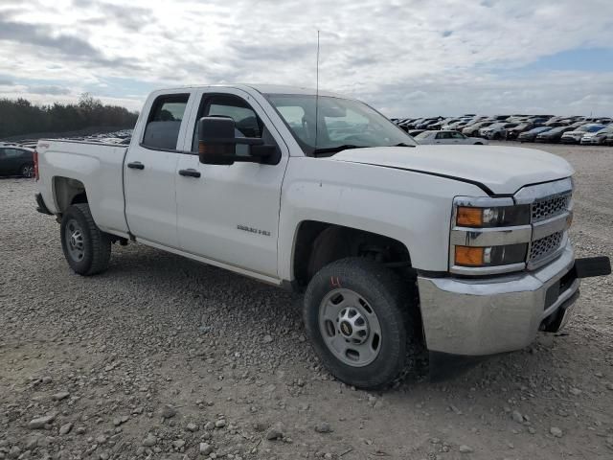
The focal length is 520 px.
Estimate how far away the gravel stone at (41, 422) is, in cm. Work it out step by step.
Edges: (27, 425), (55, 418)
Actual size: about 16.1 cm
Apparent size = sqrt((55 - 27)^2 + (425 - 418)^2) = 29 px
Distance from the camera = focal length * actual size / apparent size = 520 * 16.1 / 29 = 288.7 cm
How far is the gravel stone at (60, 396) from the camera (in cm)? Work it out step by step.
Edges: (52, 399), (69, 392)
Actual size: about 11.0 cm
Apparent size = sqrt((69 - 52)^2 + (399 - 392)^2) = 18 px
Distance from the camera = focal length * actual size / apparent size = 520 * 11.0 / 18 = 317.8 cm
